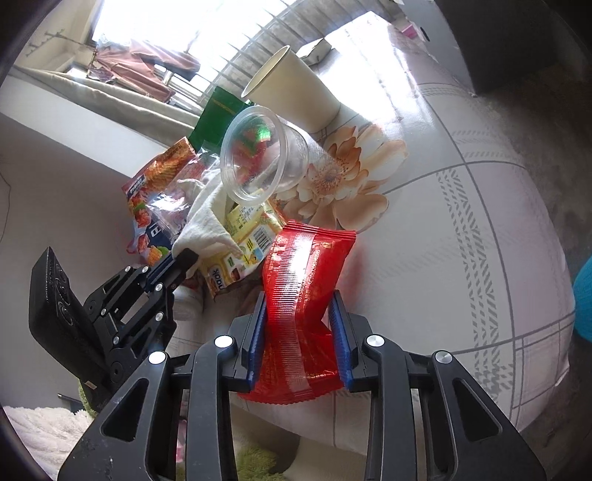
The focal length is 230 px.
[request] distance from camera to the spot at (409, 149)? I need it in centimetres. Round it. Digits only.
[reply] 14
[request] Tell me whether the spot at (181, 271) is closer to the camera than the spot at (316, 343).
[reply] No.
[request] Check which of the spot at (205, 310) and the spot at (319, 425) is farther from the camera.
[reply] spot at (205, 310)
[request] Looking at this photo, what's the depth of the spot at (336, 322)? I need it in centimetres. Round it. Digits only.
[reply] 9
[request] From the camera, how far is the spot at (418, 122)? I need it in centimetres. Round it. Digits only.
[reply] 14
